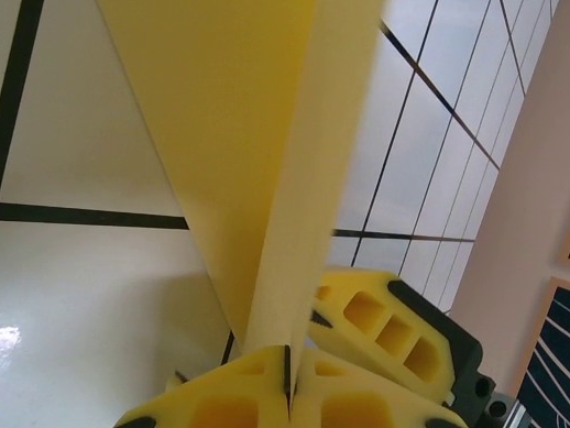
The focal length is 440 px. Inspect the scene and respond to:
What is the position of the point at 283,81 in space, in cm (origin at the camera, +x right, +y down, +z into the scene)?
(-0.1, -4.6, 15.2)

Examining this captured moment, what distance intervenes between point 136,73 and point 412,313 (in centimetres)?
10.4

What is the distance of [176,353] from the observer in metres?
0.152

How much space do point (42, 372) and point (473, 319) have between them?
64.6 cm

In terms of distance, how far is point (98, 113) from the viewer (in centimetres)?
10.2

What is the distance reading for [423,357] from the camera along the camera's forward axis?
0.442 feet

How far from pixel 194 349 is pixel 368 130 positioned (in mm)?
134

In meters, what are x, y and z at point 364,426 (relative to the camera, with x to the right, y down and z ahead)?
(0.014, 0.036, 0.074)

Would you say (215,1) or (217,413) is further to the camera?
(215,1)

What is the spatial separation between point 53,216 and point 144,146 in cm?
2.9

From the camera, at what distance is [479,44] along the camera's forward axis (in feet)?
1.094

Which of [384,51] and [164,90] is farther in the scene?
[384,51]

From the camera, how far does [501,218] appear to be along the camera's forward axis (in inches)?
24.97

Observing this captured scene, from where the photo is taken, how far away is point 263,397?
70mm

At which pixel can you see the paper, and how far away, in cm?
(253, 109), 14.5 cm

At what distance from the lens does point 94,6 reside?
0.093 meters

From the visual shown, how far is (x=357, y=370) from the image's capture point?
3.12 inches

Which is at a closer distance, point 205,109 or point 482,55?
point 205,109
